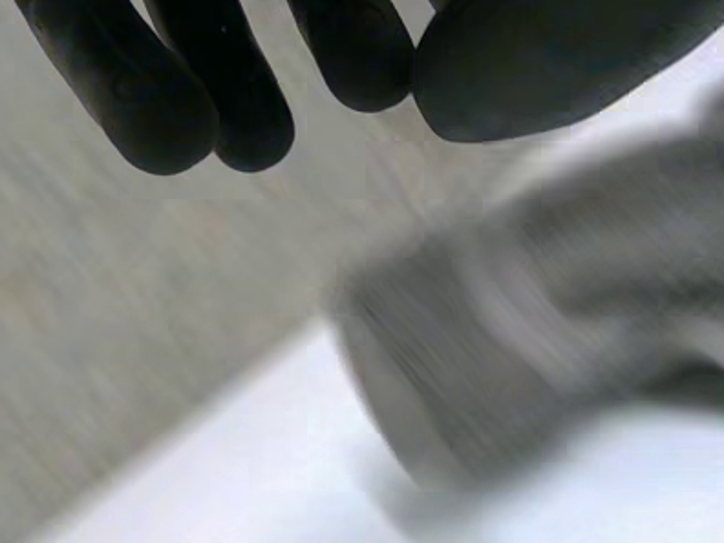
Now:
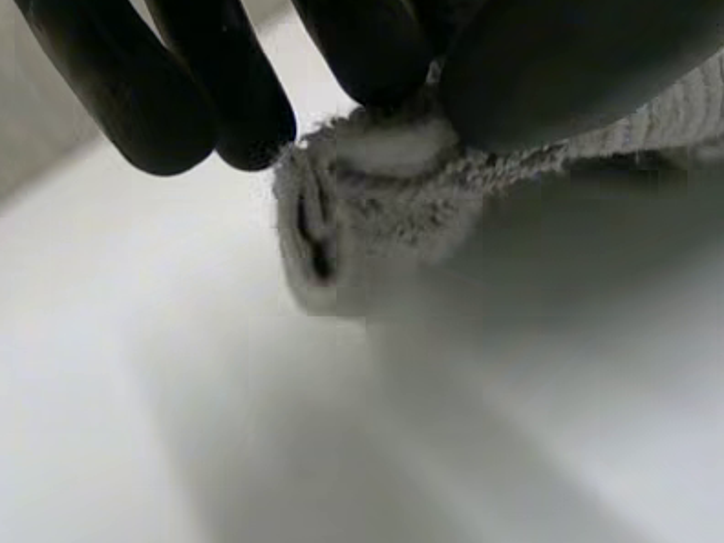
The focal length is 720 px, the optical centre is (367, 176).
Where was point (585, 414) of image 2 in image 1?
out of view
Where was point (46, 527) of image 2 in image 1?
out of view
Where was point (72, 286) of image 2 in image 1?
[204, 542]
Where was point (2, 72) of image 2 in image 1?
[147, 329]
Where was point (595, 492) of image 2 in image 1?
out of view
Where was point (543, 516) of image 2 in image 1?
out of view
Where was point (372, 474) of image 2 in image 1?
out of view
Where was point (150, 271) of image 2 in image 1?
[278, 527]
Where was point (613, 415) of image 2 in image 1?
out of view
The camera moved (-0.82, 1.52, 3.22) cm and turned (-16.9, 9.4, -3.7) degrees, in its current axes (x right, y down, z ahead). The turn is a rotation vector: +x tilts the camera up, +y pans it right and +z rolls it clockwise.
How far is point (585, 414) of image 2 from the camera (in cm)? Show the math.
Same point in image 1: out of view, so can't triangulate
Estimated depth ≈ 21.1 cm
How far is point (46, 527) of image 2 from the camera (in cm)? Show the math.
Same point in image 1: out of view, so can't triangulate
Estimated depth ≈ 26.6 cm
